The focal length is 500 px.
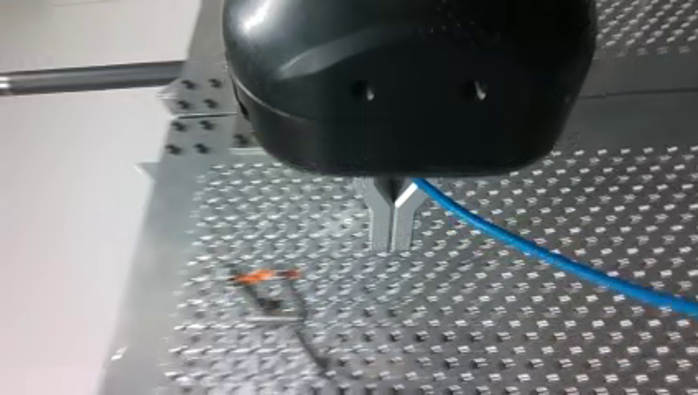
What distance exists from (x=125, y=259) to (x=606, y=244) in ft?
1.424

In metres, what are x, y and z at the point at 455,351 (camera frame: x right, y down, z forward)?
(0.075, 0.104, 0.376)

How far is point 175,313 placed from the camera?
41.8 centimetres

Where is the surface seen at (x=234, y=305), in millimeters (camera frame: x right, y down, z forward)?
(-100, 77, 415)

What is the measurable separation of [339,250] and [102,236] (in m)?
0.254

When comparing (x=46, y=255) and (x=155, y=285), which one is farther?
(x=46, y=255)

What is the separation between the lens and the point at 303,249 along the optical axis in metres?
0.435

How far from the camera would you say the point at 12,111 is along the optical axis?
0.622m

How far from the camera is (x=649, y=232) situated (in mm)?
409

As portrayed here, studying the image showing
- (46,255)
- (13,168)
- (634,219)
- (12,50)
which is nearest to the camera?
(634,219)

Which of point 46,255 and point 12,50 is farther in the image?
point 12,50

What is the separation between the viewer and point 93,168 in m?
0.558

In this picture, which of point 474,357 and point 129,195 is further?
point 129,195

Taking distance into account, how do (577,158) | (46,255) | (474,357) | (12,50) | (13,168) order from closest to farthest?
1. (474,357)
2. (577,158)
3. (46,255)
4. (13,168)
5. (12,50)

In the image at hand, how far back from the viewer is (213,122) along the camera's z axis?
0.523 m

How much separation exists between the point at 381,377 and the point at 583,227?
0.206 meters

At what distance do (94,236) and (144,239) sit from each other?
0.086 meters

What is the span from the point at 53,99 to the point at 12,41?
14.7 cm

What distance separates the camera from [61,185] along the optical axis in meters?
0.552

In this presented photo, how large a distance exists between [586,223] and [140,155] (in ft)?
1.514

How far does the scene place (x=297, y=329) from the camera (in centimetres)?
39.9

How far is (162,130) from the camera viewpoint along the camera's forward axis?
0.579 meters

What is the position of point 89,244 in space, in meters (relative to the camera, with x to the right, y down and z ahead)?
(-0.266, 0.032, 0.505)
